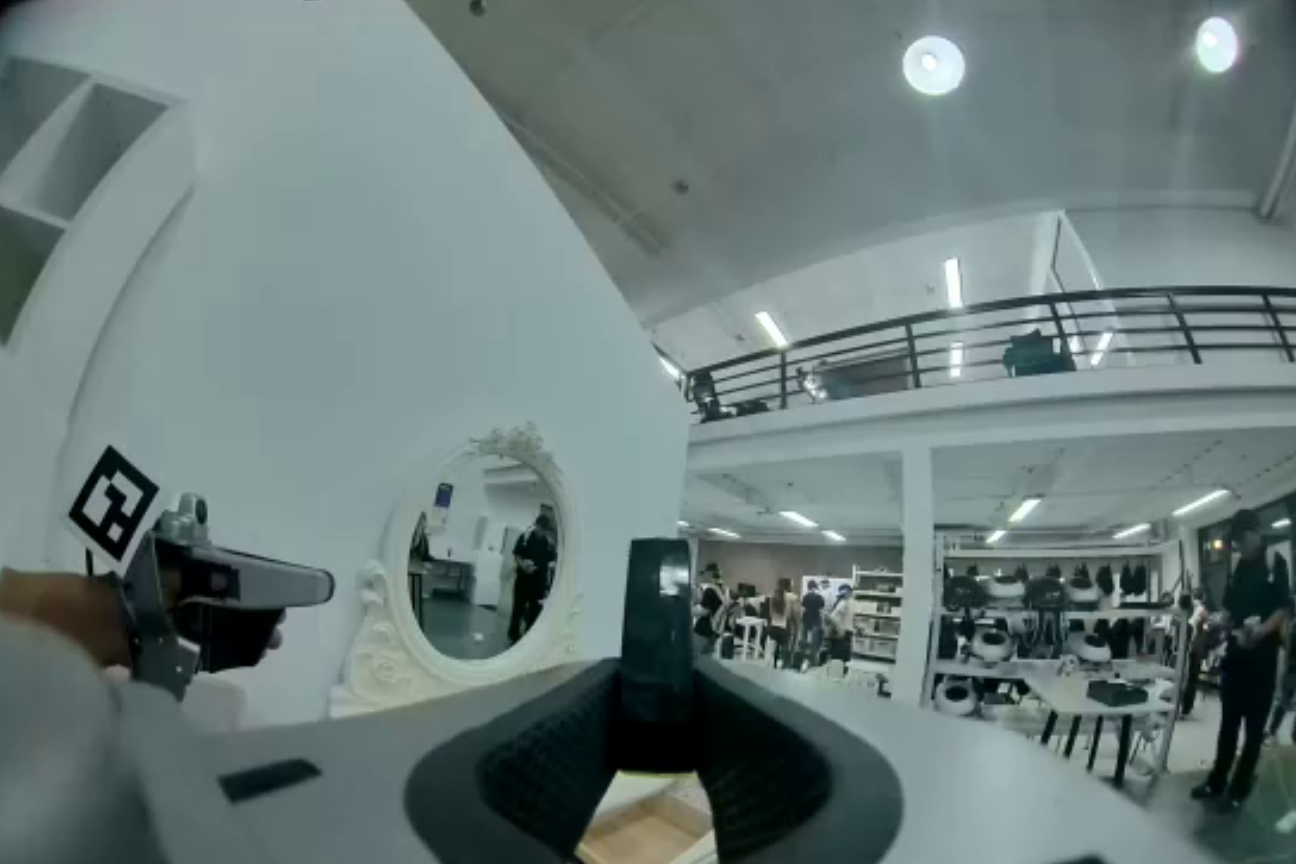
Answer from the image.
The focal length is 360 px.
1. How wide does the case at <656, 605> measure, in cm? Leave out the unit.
2.0
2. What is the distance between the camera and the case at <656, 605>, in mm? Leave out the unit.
106
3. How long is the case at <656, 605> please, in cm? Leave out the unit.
5.6
